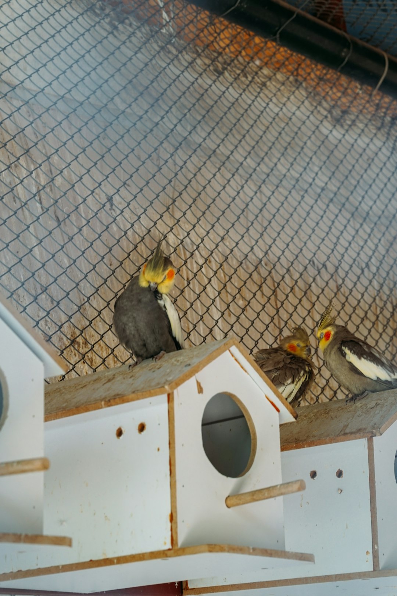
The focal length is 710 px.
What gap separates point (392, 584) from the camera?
6.81 ft

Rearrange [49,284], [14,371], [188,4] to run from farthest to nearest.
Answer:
[188,4] > [49,284] > [14,371]

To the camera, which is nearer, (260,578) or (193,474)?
(193,474)

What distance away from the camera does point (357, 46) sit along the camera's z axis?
4.21 meters

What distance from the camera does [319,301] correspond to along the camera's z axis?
3979mm

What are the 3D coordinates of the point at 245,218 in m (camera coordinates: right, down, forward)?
(0.25, -0.42, 3.82)

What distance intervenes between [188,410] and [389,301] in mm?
2923

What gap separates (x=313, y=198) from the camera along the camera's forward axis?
4156 mm

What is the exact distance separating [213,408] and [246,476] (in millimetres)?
275

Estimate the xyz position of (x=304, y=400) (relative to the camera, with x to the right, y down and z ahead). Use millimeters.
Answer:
(531, 515, 3570)

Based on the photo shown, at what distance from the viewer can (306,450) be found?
2.25m

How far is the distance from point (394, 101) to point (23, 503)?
396cm

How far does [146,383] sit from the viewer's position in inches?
67.6

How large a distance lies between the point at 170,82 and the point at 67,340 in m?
1.62

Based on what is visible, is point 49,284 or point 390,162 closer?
point 49,284

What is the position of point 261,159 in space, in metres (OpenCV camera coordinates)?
(0.35, -0.77, 3.95)

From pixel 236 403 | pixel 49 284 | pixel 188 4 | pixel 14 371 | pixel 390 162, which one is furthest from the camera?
pixel 390 162

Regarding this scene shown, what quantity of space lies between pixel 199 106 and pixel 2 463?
2842 mm

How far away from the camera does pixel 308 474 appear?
7.30 feet

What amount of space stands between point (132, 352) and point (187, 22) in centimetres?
231

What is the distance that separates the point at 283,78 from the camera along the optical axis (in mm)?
4309

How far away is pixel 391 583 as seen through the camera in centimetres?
206

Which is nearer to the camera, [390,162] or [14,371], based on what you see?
[14,371]
